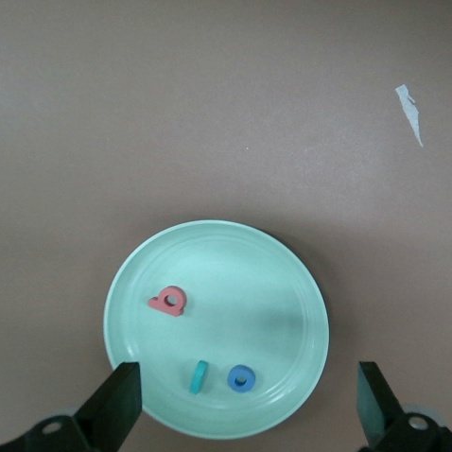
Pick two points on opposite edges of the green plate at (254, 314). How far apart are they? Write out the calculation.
Real size ≈ 19.9 cm
Edges: (152, 237), (283, 419)
Apparent size = √((283 - 152)² + (419 - 237)²) = 224 px
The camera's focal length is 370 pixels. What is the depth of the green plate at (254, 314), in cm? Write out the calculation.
Distance = focal length × real size / apparent size = 370 × 19.9 / 224 = 32.9 cm
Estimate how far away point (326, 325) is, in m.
0.309
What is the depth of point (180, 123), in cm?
32.6
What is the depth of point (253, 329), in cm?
33.8
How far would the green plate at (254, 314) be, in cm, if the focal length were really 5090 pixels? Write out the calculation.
Distance = focal length × real size / apparent size = 5090 × 19.9 / 224 = 452.2 cm
